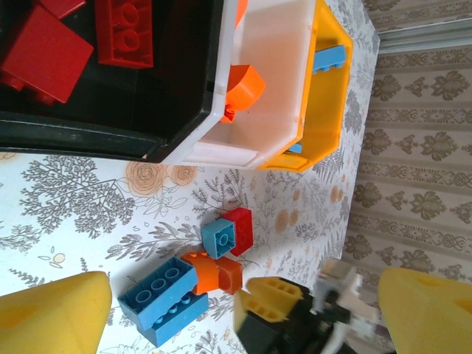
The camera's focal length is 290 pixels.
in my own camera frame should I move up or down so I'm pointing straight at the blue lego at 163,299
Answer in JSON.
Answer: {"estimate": "down"}
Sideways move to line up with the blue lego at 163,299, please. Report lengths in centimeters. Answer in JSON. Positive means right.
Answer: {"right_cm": -6.6}
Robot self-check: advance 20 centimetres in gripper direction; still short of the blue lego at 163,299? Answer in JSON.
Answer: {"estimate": false}
